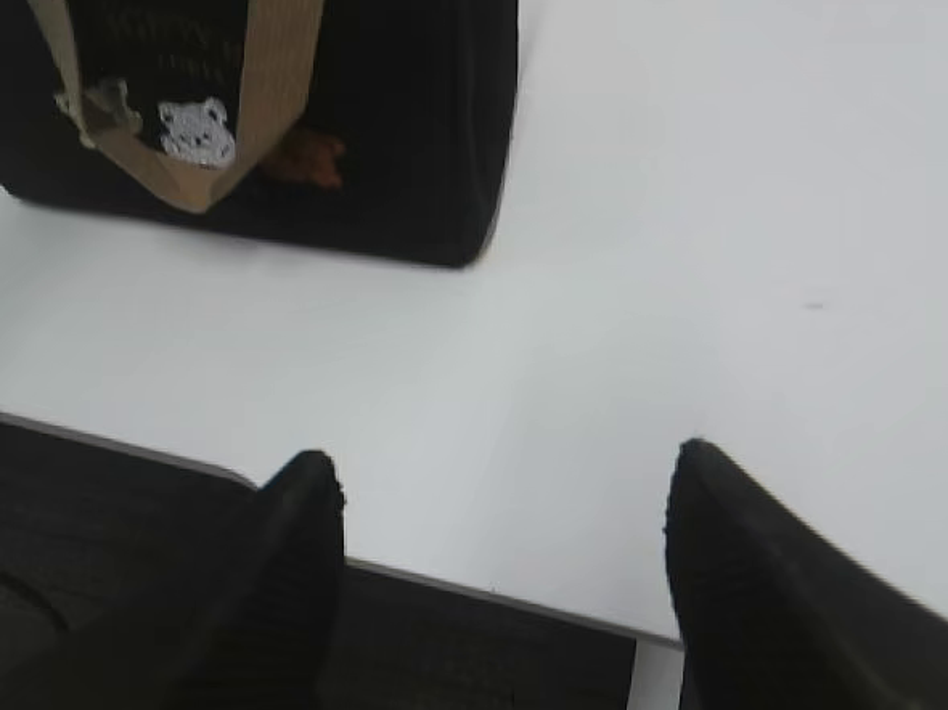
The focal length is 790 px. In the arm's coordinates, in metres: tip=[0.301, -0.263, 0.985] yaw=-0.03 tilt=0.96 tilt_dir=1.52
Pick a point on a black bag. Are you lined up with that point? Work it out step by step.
Black bag: pixel (404, 134)
Where the gripper would land if lowered straight down: (481, 695)
Gap right in the image ~ -0.036 m
Gap up in the image ~ 0.210 m
Image right, in the arm's axes = (cos(yaw), sin(yaw)) = (cos(-0.03), sin(-0.03)) = (1.000, -0.030)
Image up, in the arm's axes = (-sin(yaw), cos(yaw)) = (0.030, 1.000)
Move = gap right * image right + gap up * image up = -0.036 * (1.000, -0.030) + 0.210 * (0.030, 1.000) = (-0.030, 0.211) m
Target = tip + move = (0.301, -0.263) + (-0.030, 0.211) = (0.271, -0.052) m
Distance to move = sqrt((-0.030)**2 + 0.211**2) = 0.213 m
Lined up (within 0.02 m)? 0.213 >= 0.02, so no
